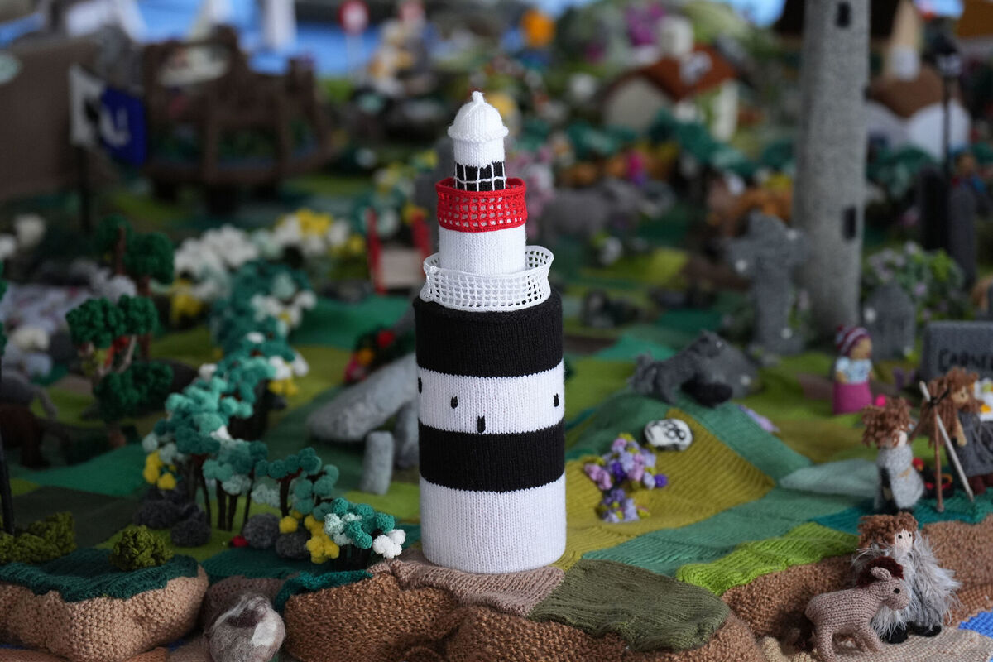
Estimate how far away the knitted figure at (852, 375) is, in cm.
282.5
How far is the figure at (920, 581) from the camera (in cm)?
240.7
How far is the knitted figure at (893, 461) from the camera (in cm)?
251.6
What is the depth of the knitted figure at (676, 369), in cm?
274.0
